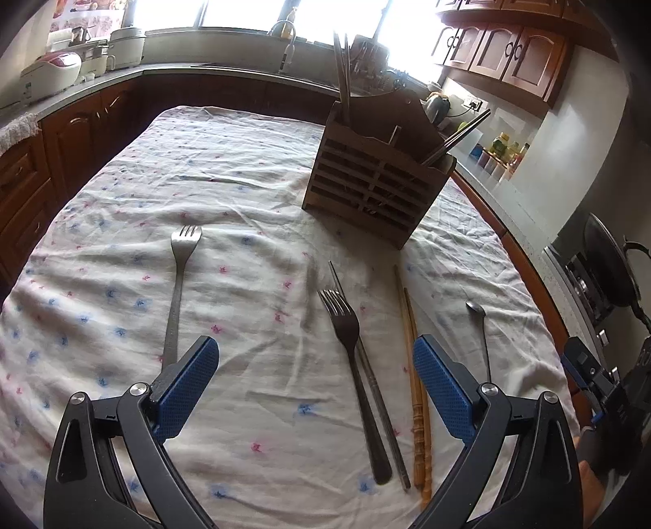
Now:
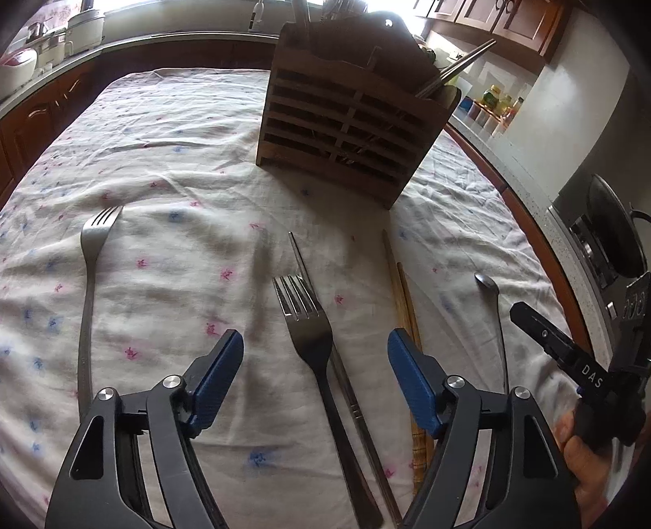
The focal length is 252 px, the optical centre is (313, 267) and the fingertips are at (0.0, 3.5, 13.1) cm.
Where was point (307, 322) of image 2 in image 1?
[344, 320]
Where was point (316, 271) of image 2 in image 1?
[347, 288]
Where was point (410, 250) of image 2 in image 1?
[414, 280]
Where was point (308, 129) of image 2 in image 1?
[343, 186]
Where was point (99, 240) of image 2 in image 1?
[188, 249]
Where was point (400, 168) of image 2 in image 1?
[409, 219]
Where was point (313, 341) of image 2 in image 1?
[348, 332]
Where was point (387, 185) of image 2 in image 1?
[399, 231]
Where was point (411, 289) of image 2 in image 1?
[413, 307]
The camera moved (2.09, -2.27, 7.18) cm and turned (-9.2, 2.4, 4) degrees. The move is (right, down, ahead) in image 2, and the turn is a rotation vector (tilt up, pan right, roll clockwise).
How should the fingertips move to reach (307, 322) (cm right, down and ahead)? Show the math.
Same point in image 1: (344, 320)
Lens distortion: small
Corrected for the turn = (344, 320) rotated by (9.2, -2.4, -4) degrees = (335, 277)
Disparity in y = 277 - 322 = -45 px
Pixels from centre = 277 - 267 = 10 px
Depth = (focal length * move down - pixels from centre * move ahead) / disparity = (252 * (-2.27) - 10 * 7.18) / (-45) = (-572.04 - 71.8) / (-45) = -643.84 / (-45) = 14.3 cm
Right of the camera = (x - centre x) * depth / focal length = (307 - 313) * 14.3 / 252 = -0.3 cm
Down from the camera = (y - centre y) * depth / focal length = (322 - 267) * 14.3 / 252 = 3.1 cm
Offset = (right, down, depth) - fingertips = (-0.3, 3.1, 14.3) - (0.0, 3.5, 13.1) = (-0.3, -0.4, 1.2) cm
Between the fingers? maybe
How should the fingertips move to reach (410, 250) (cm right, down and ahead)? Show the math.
Same point in image 1: (414, 280)
Lens distortion: too large to triangulate
Depth by eye ≈ 21.2 cm
Right of the camera ≈ 8.7 cm
Down from the camera ≈ -1.5 cm
Offset = (right, down, depth) - fingertips = (8.7, -1.5, 21.2) - (0.0, 3.5, 13.1) = (8.7, -5.0, 8.1) cm
Between the fingers? no
